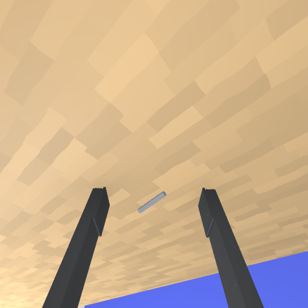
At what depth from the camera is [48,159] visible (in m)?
0.099

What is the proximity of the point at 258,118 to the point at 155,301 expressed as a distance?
0.753m

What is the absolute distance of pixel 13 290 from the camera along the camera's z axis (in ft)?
0.957

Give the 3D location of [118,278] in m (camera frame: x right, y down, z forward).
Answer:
(-0.055, 0.194, 0.252)

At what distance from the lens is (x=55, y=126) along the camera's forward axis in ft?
0.277

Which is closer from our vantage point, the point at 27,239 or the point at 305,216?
the point at 305,216

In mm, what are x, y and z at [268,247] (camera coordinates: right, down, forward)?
(128, 104, 182)

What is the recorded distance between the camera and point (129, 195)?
4.81 inches

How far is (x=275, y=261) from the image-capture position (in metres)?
0.438

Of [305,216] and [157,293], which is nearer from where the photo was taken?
[305,216]

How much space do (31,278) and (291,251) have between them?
1.197 ft

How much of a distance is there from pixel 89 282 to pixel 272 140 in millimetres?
326

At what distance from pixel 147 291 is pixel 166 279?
51.0cm

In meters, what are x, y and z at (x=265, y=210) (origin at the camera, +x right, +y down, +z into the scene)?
(0.094, 0.048, 0.136)

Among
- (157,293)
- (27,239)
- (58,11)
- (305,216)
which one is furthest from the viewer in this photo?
(157,293)

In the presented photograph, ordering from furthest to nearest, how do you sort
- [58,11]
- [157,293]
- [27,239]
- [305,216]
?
[157,293]
[27,239]
[305,216]
[58,11]

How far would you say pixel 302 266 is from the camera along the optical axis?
0.400 metres

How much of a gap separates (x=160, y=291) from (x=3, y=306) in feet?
1.506

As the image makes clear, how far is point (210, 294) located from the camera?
494 mm

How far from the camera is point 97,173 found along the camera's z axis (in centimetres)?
10.7

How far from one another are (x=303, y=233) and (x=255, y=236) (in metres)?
0.045

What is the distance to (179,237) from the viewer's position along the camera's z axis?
0.167 meters
